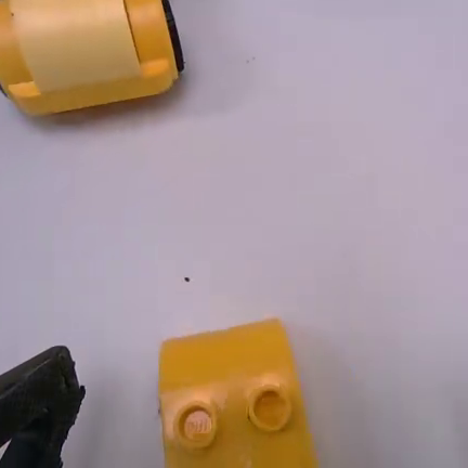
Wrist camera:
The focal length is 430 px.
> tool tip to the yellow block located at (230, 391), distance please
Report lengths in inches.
0.5 inches
